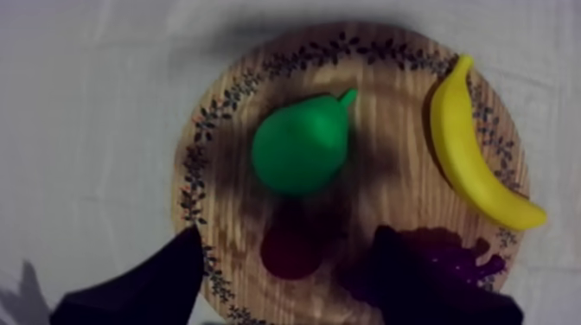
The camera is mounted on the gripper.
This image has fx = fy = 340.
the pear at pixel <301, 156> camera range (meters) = 0.211
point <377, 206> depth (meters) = 0.267
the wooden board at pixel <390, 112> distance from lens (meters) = 0.256
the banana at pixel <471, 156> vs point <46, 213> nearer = banana at pixel <471, 156>
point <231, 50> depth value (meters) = 0.266
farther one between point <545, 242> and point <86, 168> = point <86, 168>
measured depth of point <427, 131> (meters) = 0.254
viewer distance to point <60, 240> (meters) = 0.325
